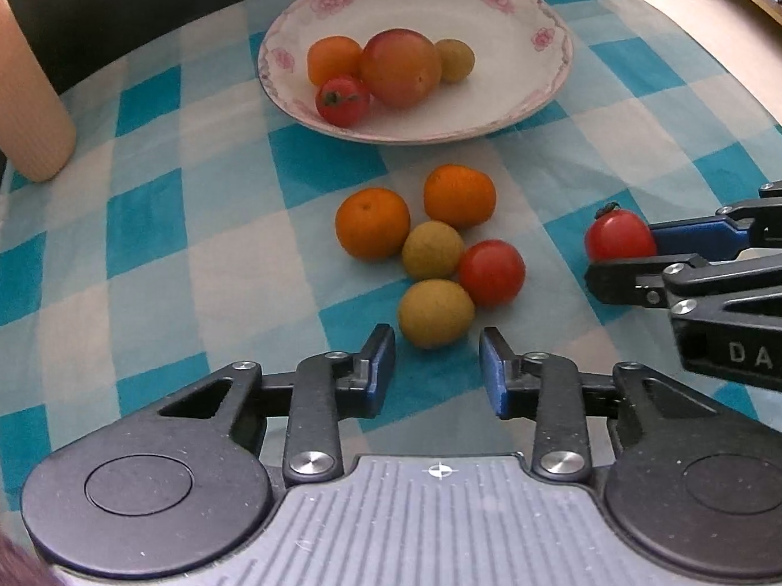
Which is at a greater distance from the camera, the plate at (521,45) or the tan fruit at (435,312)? The plate.
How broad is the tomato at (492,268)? ~3 centimeters.
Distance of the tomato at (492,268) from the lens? ~17 centimeters.
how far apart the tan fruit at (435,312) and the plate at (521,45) ~18 centimeters.
